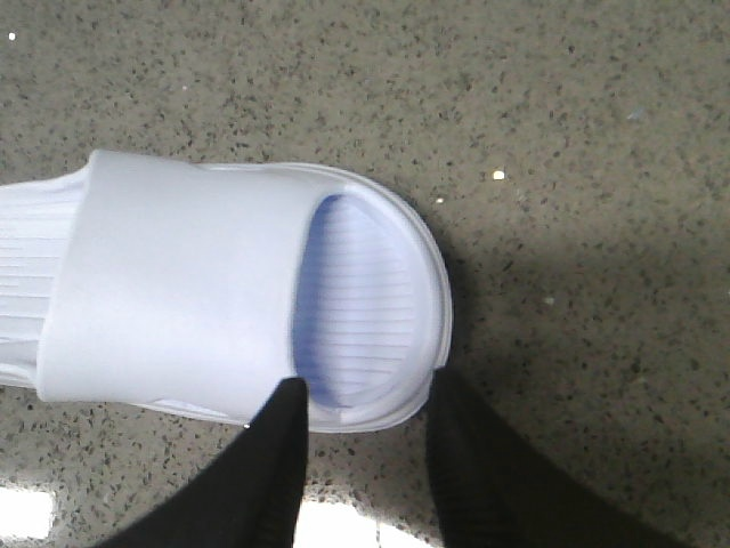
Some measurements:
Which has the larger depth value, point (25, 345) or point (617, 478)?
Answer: Of the two, point (25, 345) and point (617, 478), the farther is point (25, 345).
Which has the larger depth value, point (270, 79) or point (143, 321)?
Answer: Of the two, point (270, 79) and point (143, 321), the farther is point (270, 79).
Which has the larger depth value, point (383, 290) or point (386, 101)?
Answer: Of the two, point (383, 290) and point (386, 101), the farther is point (386, 101).
